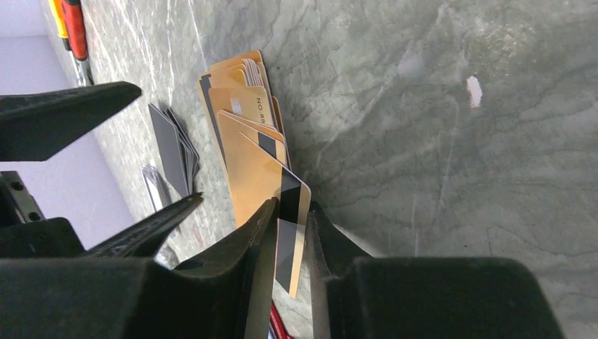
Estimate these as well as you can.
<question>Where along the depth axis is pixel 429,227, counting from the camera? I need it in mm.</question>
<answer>107 millimeters</answer>
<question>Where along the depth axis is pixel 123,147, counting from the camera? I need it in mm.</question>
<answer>500 millimeters</answer>
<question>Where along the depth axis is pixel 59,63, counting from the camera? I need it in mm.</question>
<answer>732 millimeters</answer>
